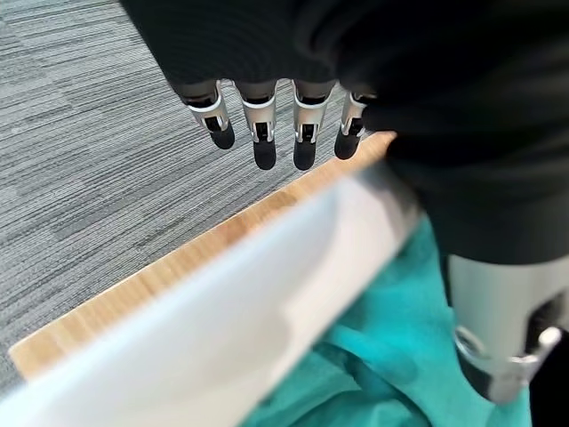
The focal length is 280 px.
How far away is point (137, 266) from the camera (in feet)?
1.690

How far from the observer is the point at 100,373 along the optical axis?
0.069 m

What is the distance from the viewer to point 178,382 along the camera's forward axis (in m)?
0.073

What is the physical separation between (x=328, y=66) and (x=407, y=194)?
0.151 feet

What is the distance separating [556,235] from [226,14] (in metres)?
0.082

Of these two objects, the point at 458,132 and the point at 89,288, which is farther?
the point at 89,288

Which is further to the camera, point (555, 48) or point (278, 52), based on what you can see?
point (278, 52)

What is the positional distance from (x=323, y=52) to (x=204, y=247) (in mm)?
121

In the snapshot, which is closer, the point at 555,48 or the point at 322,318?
the point at 555,48

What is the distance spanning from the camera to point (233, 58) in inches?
2.74

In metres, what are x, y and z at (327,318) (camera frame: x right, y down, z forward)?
(0.012, 0.029, 0.090)

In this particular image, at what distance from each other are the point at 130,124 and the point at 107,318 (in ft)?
1.993

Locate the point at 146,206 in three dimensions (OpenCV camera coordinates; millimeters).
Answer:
(-288, -45, 556)

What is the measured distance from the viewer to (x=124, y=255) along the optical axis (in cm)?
51.2

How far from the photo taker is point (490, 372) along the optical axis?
0.278 feet

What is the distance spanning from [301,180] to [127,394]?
0.540ft

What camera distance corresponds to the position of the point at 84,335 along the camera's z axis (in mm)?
124

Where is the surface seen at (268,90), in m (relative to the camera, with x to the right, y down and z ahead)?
(-0.009, -0.061, 0.121)

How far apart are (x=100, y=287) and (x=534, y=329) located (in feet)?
1.881

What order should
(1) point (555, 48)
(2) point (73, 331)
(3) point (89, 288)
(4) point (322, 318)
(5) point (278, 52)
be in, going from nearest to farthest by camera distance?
(1) point (555, 48) < (5) point (278, 52) < (4) point (322, 318) < (2) point (73, 331) < (3) point (89, 288)

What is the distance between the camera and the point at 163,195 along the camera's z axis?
576mm

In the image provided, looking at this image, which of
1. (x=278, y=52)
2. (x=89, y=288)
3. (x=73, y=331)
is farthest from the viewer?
(x=89, y=288)

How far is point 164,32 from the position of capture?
64 millimetres
